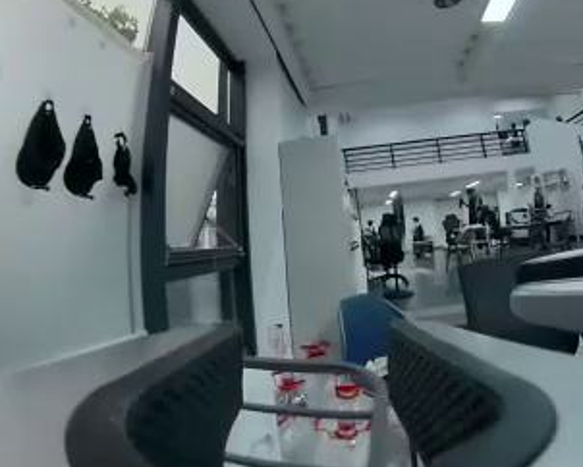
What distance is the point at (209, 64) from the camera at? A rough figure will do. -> Looks like 1.83 meters.
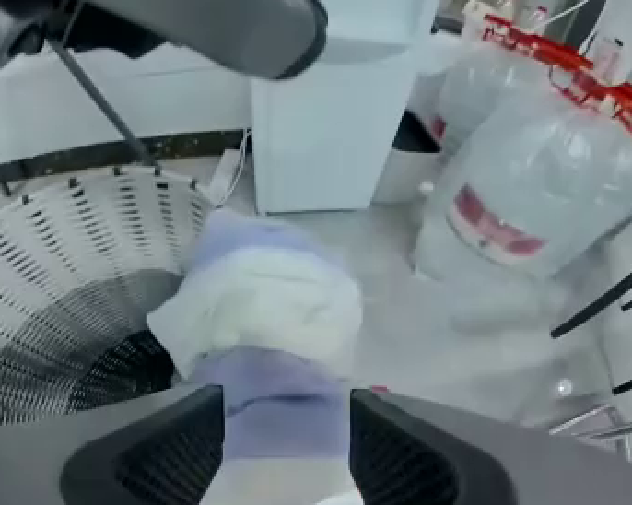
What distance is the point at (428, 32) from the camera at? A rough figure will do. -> Looks like 0.38 meters.
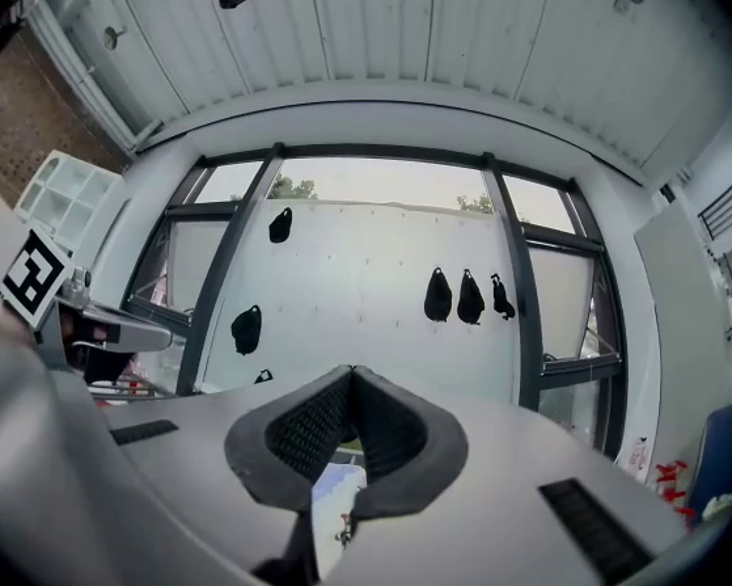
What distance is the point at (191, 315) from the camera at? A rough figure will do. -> Looks like 0.92 meters.
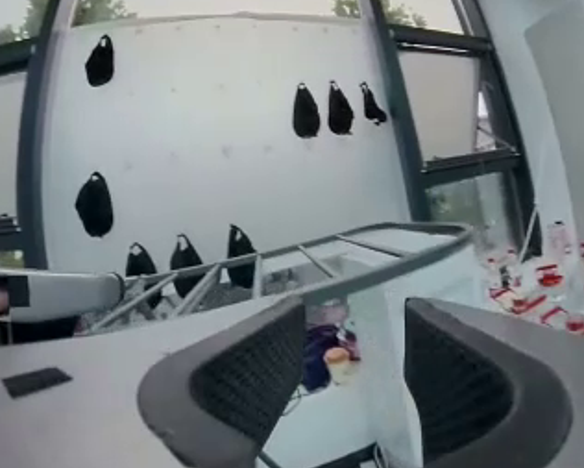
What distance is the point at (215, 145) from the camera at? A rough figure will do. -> Looks like 1.16 meters.
